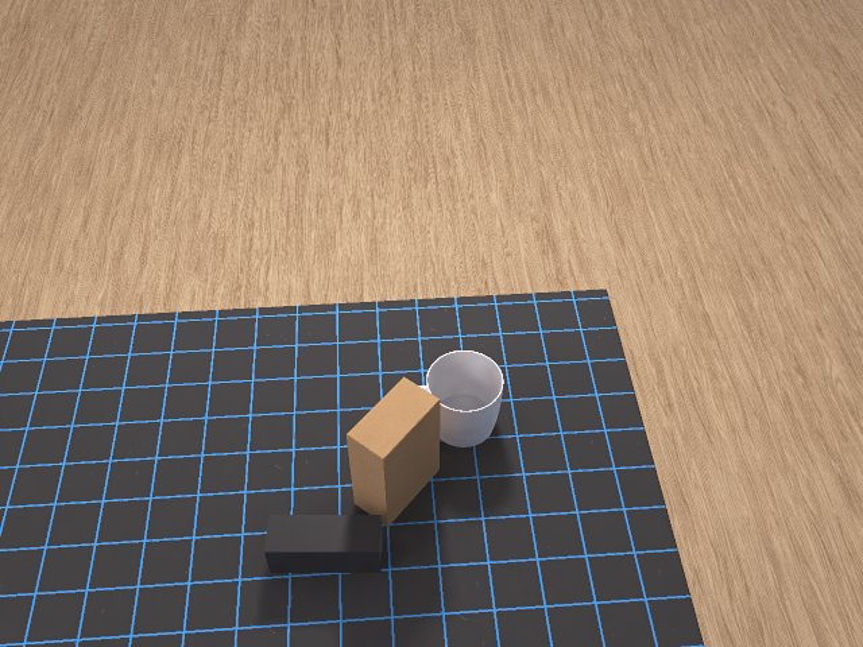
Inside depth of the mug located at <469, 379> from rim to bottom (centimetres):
7 cm
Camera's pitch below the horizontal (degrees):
49°
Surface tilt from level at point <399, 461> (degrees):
90°
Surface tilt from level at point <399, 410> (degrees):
0°
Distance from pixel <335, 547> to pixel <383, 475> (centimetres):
8 cm
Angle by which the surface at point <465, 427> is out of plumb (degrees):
3°
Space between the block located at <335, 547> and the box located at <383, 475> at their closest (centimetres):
1 cm
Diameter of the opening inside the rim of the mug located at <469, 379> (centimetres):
8 cm
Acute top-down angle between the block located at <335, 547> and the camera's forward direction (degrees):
90°
